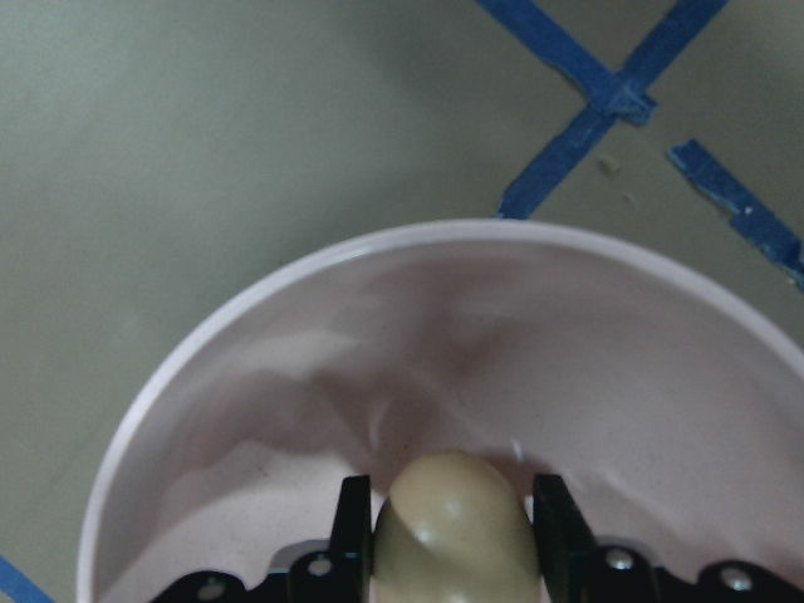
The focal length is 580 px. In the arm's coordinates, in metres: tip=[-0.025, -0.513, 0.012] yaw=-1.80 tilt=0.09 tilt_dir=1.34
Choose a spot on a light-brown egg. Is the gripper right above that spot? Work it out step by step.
Light-brown egg: at (455, 534)
Where the gripper would land: (450, 512)
Error right in the picture ≈ 0.001 m
Error up in the picture ≈ 0.008 m, after correcting for the viewing angle (in raw pixels, the point is below the landing spot)
Picture right, in the arm's axes = (cos(yaw), sin(yaw)) = (cos(-1.80), sin(-1.80)) = (-0.227, -0.974)
Picture up, in the arm's axes = (-sin(yaw), cos(yaw)) = (0.974, -0.227)
Move = error right × picture right + error up × picture up = 0.001 × (-0.227, -0.974) + 0.008 × (0.974, -0.227) = (0.008, -0.003) m
Goal = tip + move = (-0.025, -0.513) + (0.008, -0.003) = (-0.017, -0.516) m
Distance to move = √(0.008² + (-0.003)²) = 0.009 m
Lined up (within 0.02 m)? 0.009 < 0.02, so yes
